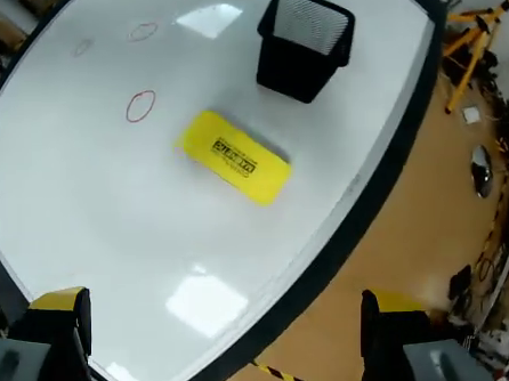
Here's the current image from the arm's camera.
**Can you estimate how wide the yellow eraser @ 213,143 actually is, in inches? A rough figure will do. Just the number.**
2

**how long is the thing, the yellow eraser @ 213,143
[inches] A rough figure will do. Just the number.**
4

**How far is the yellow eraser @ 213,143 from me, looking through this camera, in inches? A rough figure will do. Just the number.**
9

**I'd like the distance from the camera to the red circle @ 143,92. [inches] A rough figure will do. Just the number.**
10

